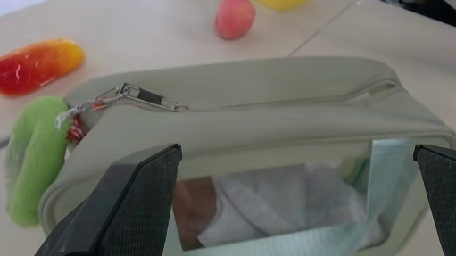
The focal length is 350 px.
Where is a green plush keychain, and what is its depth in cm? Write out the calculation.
Pixel: (37, 144)
Edges: (21, 226), (47, 96)
Size in the image = √((47 − 21)² + (226 − 96)²) = 133 px
Actual size ≈ 8.0 cm
Depth = focal length × actual size / size in the image = 350 × 8.0 / 133 = 21.1 cm
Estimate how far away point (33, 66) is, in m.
0.398
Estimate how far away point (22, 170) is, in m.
0.208
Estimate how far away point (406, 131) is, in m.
0.208
